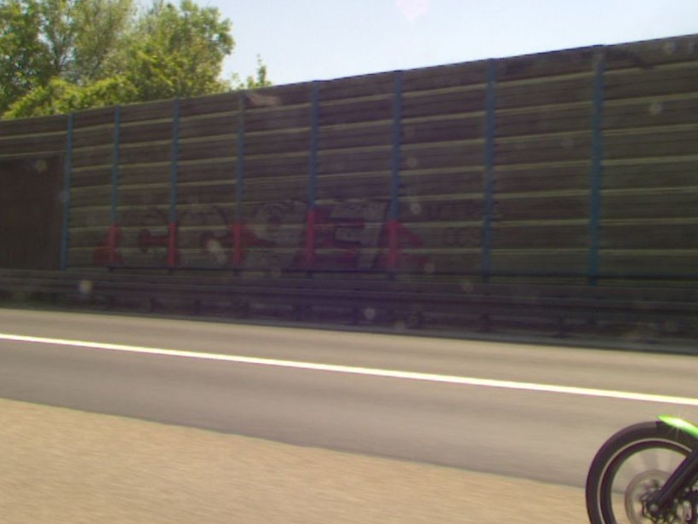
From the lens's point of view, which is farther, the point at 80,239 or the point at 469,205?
the point at 80,239

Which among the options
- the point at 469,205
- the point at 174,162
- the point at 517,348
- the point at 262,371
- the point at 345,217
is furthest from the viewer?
the point at 174,162

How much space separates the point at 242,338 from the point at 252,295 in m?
3.53

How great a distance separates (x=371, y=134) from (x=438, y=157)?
163 centimetres

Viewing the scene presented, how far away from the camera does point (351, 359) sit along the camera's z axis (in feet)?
36.6

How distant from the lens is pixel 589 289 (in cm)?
1361

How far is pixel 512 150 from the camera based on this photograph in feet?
51.2

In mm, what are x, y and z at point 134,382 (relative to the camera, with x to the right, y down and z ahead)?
(-2346, 1271, 9202)

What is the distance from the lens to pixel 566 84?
1508 centimetres

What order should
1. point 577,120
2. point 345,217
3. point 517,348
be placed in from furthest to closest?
point 345,217
point 577,120
point 517,348

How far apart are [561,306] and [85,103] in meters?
16.8

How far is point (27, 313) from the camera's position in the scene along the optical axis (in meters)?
18.2

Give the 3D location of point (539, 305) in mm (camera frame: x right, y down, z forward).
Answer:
(3133, 684, 13784)

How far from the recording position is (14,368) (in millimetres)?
10043

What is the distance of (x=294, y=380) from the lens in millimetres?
9416

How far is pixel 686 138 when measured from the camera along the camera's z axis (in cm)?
1399

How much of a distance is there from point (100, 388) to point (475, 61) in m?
10.1

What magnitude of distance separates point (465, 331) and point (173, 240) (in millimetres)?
8371

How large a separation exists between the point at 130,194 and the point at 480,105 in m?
9.42

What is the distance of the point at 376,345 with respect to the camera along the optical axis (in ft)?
41.6

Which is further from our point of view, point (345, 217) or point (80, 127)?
point (80, 127)

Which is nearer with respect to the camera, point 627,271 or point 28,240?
point 627,271

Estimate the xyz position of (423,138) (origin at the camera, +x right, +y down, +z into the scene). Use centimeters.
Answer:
(148, -236, 1656)
